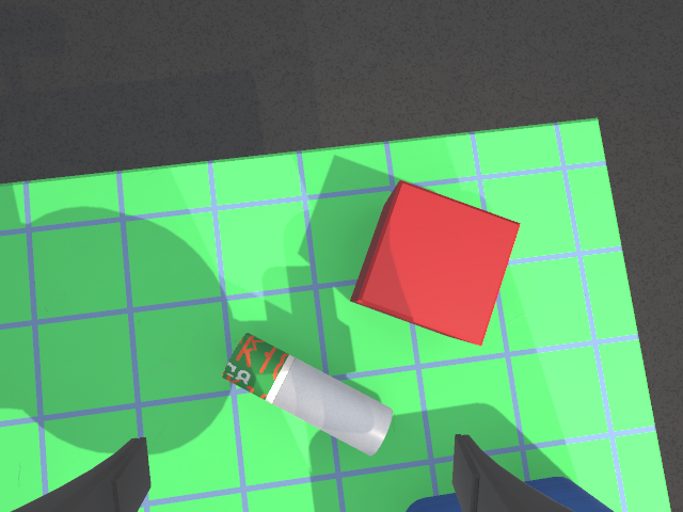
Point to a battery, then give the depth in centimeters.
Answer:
(308,394), 18.2 centimeters

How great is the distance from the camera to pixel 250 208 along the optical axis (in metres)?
0.209

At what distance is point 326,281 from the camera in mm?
207

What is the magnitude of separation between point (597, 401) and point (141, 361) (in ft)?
0.676

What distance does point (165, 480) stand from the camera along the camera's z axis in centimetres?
19.6

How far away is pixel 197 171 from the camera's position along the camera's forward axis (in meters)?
0.210

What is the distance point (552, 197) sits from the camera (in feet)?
0.707

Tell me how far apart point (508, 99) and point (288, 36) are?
1.984 feet

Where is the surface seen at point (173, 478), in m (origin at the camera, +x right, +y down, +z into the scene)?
(-0.073, 0.096, 0.196)

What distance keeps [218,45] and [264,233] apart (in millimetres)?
1154

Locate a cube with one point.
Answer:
[435,262]

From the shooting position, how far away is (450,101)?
1.197m

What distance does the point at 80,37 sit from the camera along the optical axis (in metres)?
1.174

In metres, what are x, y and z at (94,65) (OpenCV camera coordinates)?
(-0.636, -0.490, 1.168)

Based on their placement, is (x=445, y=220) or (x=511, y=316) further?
(x=511, y=316)

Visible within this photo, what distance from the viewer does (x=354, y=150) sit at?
8.43 inches

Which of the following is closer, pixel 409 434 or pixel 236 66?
pixel 409 434

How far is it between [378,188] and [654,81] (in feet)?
4.529

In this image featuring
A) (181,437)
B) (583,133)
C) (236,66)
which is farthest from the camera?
(236,66)
